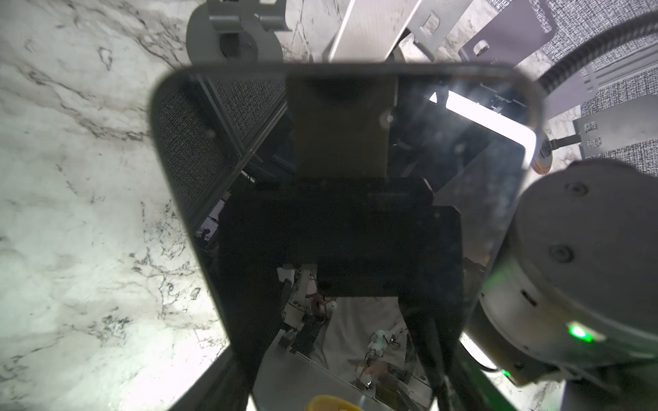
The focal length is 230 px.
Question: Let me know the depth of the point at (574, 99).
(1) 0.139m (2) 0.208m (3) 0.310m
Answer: (3) 0.310m

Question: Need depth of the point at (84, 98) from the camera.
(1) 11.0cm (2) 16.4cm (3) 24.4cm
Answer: (2) 16.4cm

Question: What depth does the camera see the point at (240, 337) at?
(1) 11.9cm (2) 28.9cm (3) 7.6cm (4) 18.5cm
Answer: (3) 7.6cm

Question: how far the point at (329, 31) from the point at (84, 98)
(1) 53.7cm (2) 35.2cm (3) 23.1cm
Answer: (3) 23.1cm

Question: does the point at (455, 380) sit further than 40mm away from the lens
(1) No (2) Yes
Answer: (2) Yes

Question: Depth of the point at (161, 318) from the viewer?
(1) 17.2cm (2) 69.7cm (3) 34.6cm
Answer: (1) 17.2cm

